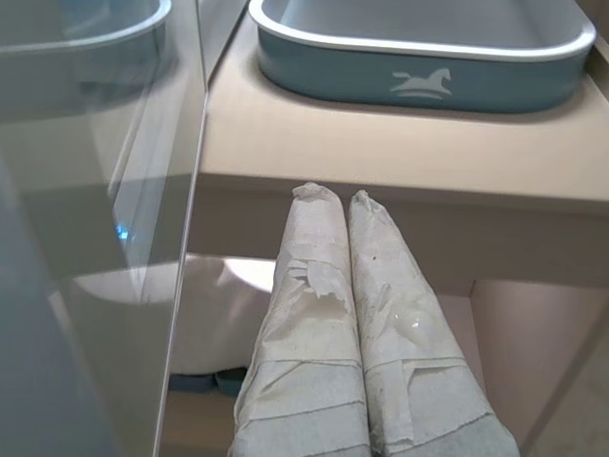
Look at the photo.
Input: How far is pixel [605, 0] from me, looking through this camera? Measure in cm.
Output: 97.6 cm
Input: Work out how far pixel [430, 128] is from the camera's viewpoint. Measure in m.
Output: 0.487 m
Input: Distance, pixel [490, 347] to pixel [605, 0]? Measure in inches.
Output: 26.1 in
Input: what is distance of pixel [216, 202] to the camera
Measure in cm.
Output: 44.9 cm
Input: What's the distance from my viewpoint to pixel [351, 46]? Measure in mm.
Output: 486 mm
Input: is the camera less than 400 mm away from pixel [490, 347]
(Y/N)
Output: N
